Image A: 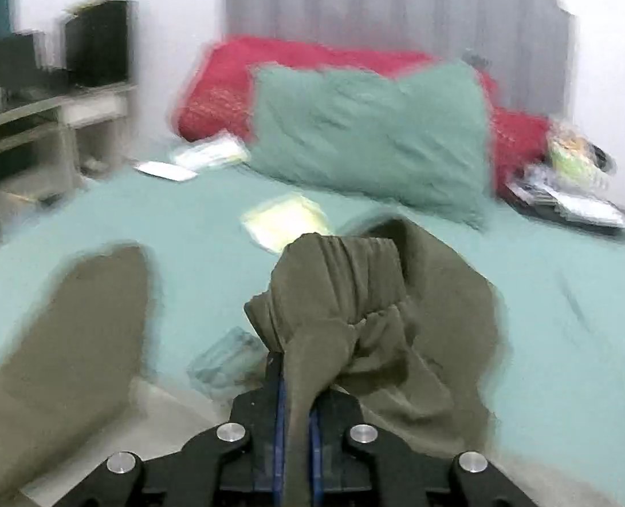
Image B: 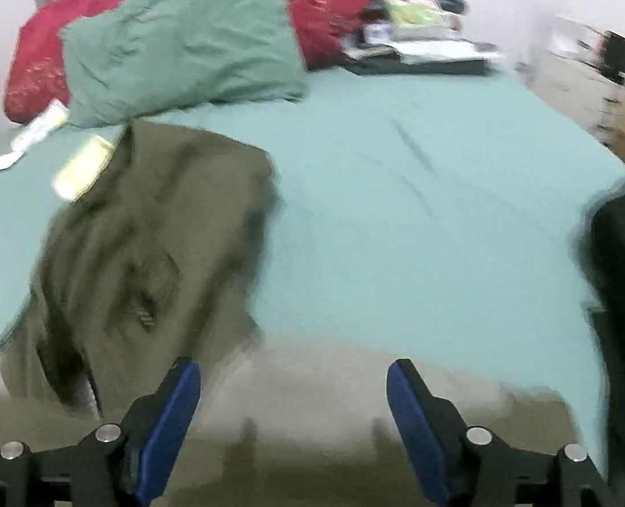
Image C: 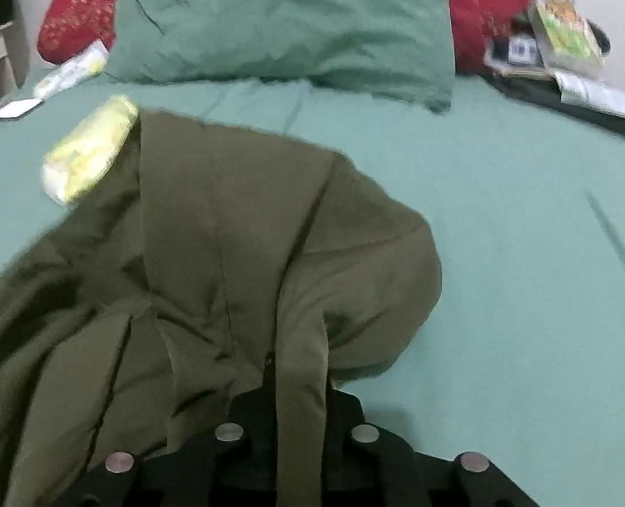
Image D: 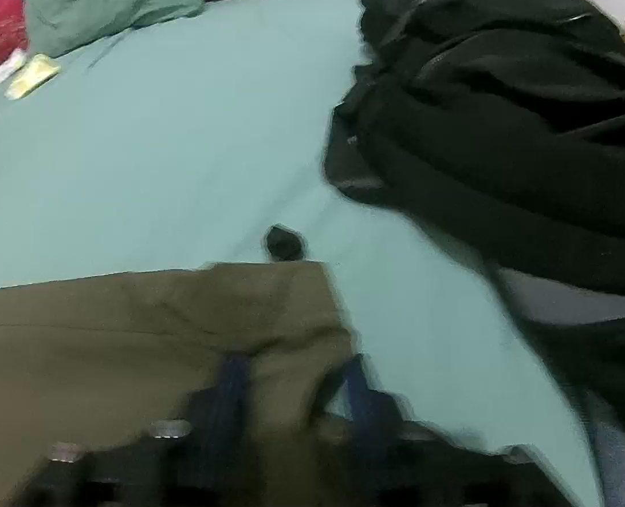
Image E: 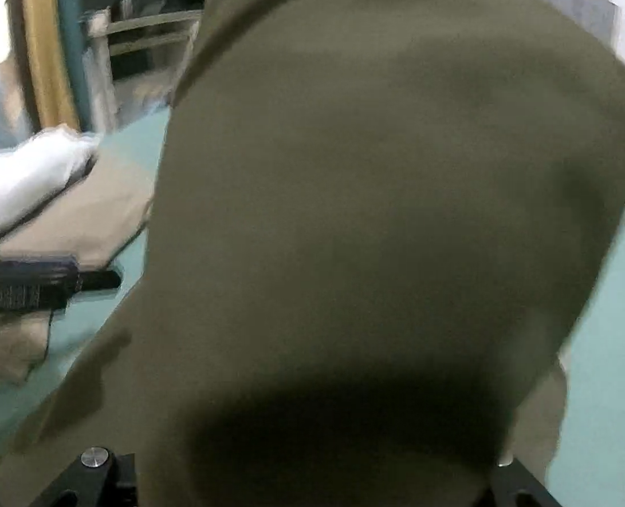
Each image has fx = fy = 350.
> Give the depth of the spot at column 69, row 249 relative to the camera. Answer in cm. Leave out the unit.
30.8
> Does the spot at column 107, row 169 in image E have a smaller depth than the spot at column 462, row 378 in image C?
no
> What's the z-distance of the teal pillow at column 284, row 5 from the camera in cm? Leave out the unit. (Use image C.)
39.2
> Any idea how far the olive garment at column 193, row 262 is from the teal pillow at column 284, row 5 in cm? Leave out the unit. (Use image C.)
42.8
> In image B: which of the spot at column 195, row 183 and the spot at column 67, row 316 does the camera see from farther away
spot at column 195, row 183
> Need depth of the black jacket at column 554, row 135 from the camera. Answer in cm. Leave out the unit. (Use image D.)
11.4
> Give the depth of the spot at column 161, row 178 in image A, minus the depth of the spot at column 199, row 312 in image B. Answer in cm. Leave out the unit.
63.0
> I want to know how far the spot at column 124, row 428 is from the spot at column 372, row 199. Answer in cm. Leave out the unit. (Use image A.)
63.7
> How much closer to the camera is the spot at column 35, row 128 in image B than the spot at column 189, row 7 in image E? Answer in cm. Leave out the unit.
70.1
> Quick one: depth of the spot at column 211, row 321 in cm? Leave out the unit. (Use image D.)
14.0
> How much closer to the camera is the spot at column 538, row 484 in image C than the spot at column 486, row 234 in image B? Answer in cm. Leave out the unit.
19.8
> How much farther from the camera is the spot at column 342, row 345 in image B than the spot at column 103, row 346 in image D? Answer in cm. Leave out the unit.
9.6
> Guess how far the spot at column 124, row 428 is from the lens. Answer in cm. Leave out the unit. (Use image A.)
24.1
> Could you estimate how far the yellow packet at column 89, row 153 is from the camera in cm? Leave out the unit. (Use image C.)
26.2
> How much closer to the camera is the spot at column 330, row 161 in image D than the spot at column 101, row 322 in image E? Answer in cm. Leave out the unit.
6.8
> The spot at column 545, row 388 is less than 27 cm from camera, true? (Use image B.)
yes
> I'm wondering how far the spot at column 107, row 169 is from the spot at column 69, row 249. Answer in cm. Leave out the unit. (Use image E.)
14.3
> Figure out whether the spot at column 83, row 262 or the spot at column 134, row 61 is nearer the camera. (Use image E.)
spot at column 83, row 262
